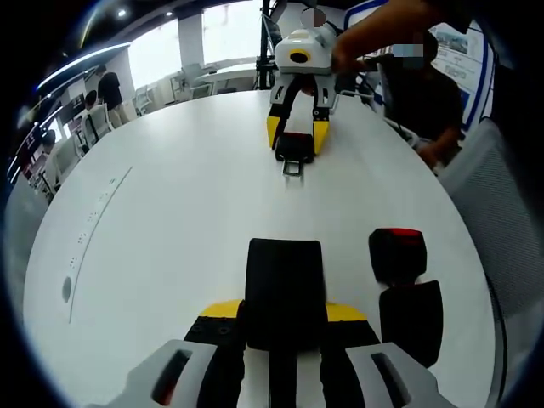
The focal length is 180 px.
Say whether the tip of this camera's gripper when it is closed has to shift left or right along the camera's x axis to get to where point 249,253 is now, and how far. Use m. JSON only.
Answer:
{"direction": "left", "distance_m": 0.024}

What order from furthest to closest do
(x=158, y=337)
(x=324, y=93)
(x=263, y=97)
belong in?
(x=263, y=97), (x=324, y=93), (x=158, y=337)

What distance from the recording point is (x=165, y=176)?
21.6 cm

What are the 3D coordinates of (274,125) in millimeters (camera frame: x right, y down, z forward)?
(-8, -128, 226)

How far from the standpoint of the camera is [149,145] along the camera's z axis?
28.9 centimetres

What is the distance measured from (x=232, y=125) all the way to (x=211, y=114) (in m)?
0.120

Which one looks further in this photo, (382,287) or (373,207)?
(373,207)

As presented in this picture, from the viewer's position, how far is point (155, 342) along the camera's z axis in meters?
0.094

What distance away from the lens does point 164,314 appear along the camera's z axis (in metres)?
0.111

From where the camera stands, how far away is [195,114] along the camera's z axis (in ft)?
1.245

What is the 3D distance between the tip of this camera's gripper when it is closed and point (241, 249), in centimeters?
6.0

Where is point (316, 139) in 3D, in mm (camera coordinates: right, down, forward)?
(48, -103, 219)

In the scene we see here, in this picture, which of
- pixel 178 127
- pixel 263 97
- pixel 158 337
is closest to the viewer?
pixel 158 337

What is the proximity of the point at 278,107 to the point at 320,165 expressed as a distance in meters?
0.104

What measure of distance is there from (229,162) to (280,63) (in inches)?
6.62

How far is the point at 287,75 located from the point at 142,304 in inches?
13.28

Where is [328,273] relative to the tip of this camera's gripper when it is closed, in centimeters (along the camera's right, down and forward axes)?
(3.5, -1.3, 2.2)

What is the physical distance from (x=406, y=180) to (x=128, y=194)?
0.415 metres

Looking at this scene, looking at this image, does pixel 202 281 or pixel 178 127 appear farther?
pixel 178 127

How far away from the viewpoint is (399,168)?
23.3cm

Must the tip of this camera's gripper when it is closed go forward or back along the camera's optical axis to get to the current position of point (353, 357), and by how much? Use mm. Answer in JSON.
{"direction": "back", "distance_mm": 68}

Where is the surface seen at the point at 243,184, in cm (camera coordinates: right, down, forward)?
(-4.2, -3.7, 20.0)

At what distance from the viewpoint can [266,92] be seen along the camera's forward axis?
19.14 inches

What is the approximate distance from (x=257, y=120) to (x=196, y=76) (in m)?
1.956

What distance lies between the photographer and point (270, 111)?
0.225 meters

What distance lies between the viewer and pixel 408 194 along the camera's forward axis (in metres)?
0.198

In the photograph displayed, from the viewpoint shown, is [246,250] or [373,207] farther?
[373,207]
